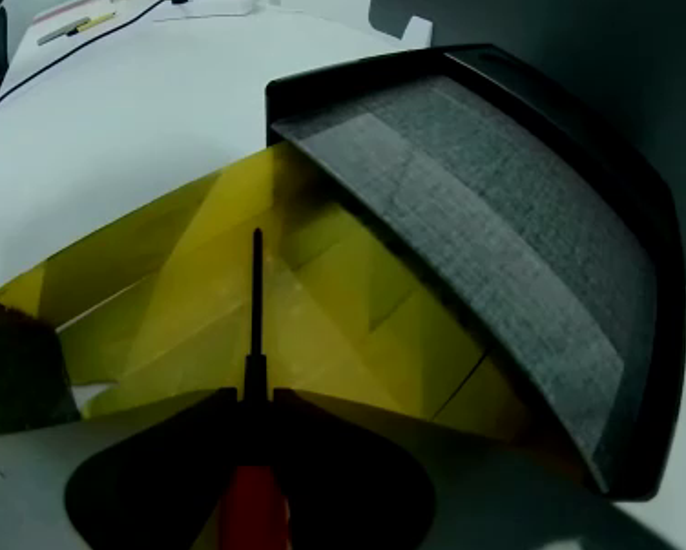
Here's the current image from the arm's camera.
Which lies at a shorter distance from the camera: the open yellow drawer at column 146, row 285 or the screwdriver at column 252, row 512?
The screwdriver is closer.
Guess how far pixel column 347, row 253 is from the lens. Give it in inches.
6 inches.
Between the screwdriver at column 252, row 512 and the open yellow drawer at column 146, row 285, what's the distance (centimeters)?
Straight line: 12 centimeters.
